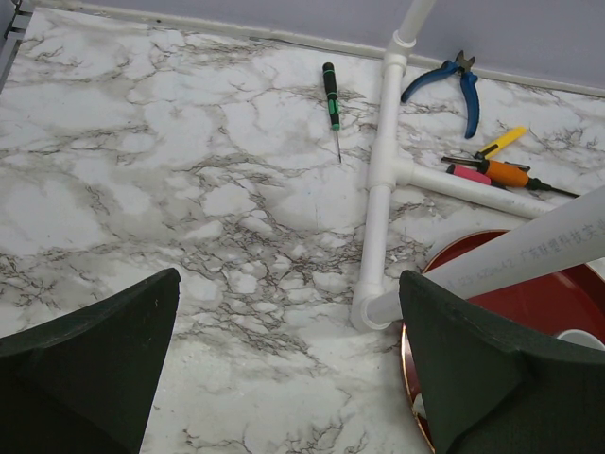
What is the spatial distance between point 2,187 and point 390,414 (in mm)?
462

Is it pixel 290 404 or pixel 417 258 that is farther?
pixel 417 258

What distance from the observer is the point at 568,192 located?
513 mm

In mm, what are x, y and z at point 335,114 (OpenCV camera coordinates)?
(38, -152, 482)

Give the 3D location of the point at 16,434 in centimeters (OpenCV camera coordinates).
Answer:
(-5.3, 3.7, 6.8)

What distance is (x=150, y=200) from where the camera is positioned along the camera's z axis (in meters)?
0.405

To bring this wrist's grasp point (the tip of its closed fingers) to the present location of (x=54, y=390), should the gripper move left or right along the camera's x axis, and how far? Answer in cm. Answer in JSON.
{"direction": "left", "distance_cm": 4.5}

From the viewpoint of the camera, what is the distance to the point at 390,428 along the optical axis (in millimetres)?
364

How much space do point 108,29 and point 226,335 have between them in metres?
0.422

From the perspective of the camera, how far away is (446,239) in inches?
17.92

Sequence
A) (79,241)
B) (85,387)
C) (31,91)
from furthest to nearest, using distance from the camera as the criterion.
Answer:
(31,91) → (79,241) → (85,387)

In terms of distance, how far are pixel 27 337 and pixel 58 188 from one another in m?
0.376

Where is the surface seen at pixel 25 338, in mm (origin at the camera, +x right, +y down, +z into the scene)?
(-62, 24, 81)

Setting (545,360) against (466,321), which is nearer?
(545,360)

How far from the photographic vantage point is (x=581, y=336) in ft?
1.110

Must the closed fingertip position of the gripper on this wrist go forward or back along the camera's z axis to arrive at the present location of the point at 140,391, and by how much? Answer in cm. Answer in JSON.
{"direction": "back", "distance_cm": 3.5}

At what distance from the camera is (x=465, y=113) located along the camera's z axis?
0.539m

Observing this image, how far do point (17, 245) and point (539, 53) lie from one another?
0.734m

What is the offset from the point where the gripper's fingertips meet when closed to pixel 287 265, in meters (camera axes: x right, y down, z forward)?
(-0.013, 0.018, 0.257)

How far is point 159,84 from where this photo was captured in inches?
18.17

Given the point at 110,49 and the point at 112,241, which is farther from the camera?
the point at 110,49

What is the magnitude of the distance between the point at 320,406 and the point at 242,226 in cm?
20.3

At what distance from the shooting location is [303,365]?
37.2 cm

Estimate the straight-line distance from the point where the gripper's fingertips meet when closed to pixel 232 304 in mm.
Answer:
248

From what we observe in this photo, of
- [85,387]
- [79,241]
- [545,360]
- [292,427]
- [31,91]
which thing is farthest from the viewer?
[31,91]

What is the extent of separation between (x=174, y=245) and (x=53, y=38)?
31.9 cm

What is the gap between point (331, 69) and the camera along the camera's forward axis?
504mm
